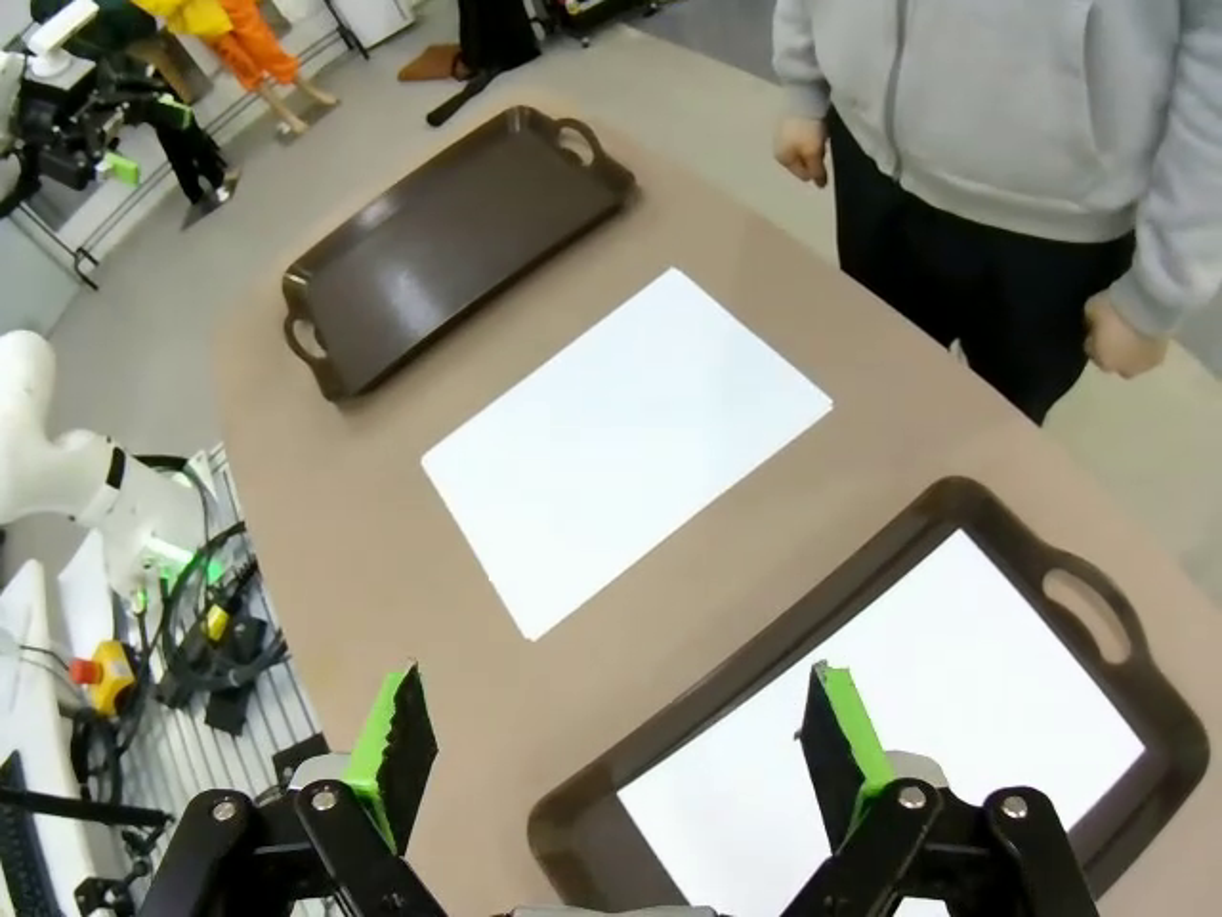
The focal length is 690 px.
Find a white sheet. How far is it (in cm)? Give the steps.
Position in the image: (669, 402)
Edge pixels: (475, 551), (752, 334)
Span in the image = √((752 − 475)² + (551 − 334)²) = 352 px
True span ≈ 29.3 cm
Distance from the camera = focal length × true span / span in the image = 690 × 29.3 / 352 = 57.4 cm
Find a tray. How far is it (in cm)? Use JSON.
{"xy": [527, 182], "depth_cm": 74.6}
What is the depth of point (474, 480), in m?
0.58
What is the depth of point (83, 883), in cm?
57.1
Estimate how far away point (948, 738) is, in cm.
38.5
